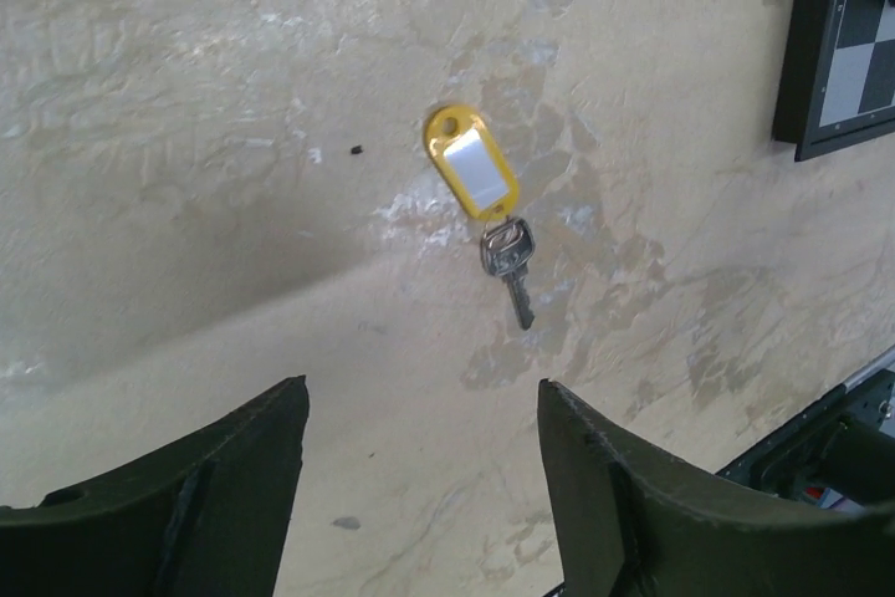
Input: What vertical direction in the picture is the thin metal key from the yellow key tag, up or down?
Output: Down
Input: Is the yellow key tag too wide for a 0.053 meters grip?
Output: No
